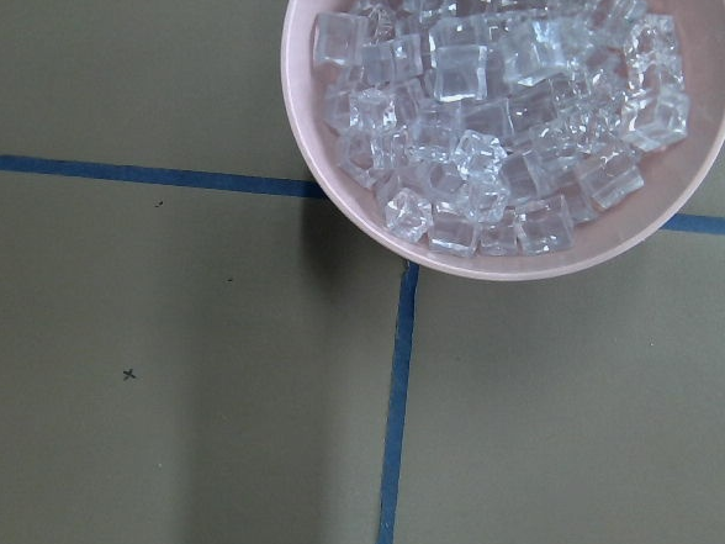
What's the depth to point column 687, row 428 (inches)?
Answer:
13.5
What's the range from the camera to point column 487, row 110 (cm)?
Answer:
28.7
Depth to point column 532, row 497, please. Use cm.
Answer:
34.4
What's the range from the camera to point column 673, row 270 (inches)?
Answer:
13.6
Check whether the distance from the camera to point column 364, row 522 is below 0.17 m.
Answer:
no
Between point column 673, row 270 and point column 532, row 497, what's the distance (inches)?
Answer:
6.3
